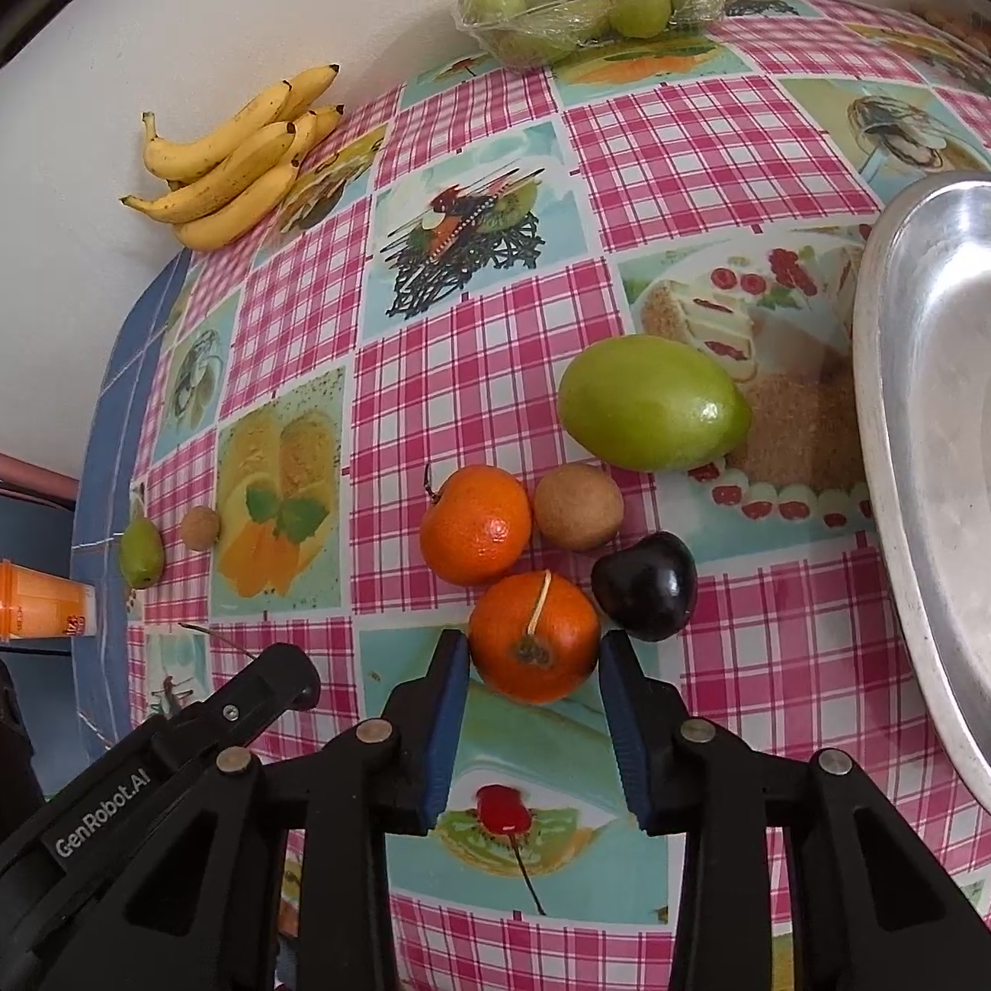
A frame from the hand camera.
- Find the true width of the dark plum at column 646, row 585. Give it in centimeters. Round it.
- 3 centimeters
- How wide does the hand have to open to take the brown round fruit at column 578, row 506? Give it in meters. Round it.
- 0.03 meters
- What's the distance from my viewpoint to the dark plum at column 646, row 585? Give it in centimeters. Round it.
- 12 centimeters
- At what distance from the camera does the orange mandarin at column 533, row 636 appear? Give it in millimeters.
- 116 millimeters
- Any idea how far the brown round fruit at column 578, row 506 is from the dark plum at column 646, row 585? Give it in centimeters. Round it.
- 3 centimeters
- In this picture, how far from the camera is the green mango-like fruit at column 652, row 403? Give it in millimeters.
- 115 millimeters
